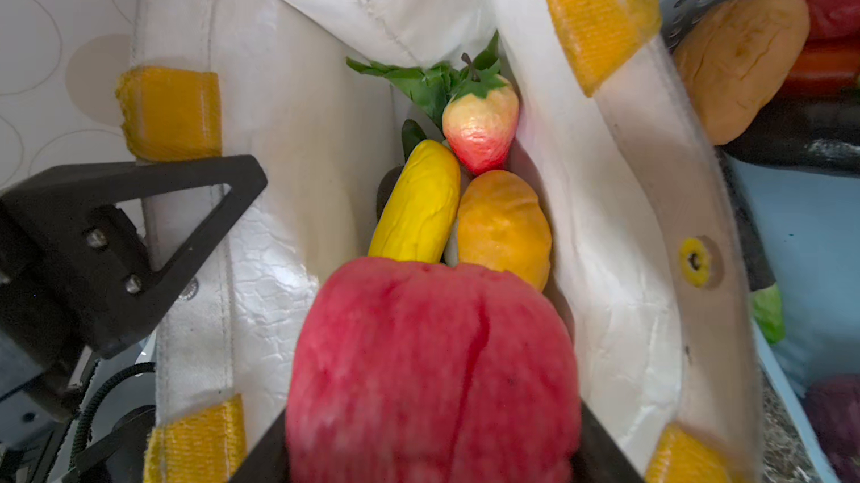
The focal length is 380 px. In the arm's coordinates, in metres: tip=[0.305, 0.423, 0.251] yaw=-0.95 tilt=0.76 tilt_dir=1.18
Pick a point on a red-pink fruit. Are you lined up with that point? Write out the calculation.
Red-pink fruit: pixel (434, 414)
Spot straight below the gripper: (431, 408)
Gap right in the picture ≈ 0.015 m
Gap up in the picture ≈ 0.011 m
Picture right, in the arm's axes = (cos(yaw), sin(yaw)) = (cos(-0.95), sin(-0.95)) = (0.582, -0.813)
Picture up, in the arm's axes = (-sin(yaw), cos(yaw)) = (0.813, 0.582)
Move = gap right · picture right + gap up · picture up = 0.015 · (0.582, -0.813) + 0.011 · (0.813, 0.582) = (0.018, -0.006) m
Target = tip + move = (0.305, 0.423) + (0.018, -0.006) = (0.323, 0.417) m
Length of the move = √(0.018² + (-0.006)²) = 0.019 m
Lined up (within 0.02 m)? 0.019 < 0.02, so yes
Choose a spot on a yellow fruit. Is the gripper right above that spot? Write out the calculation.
Yellow fruit: pixel (506, 239)
Spot straight below the gripper: (431, 408)
Gap right in the picture ≈ -0.020 m, after correcting for the viewing angle (in raw pixels, the point is right of the landing spot)
Gap up in the picture ≈ 0.045 m
Picture right, in the arm's axes = (cos(yaw), sin(yaw)) = (cos(-0.95), sin(-0.95)) = (0.582, -0.813)
Picture up, in the arm's axes = (-sin(yaw), cos(yaw)) = (0.813, 0.582)
Move = gap right · picture right + gap up · picture up = -0.020 · (0.582, -0.813) + 0.045 · (0.813, 0.582) = (0.025, 0.042) m
Target = tip + move = (0.305, 0.423) + (0.025, 0.042) = (0.330, 0.465) m
Length of the move = √(0.025² + 0.042²) = 0.049 m
Lined up (within 0.02 m)? 0.049 ≥ 0.02, so no
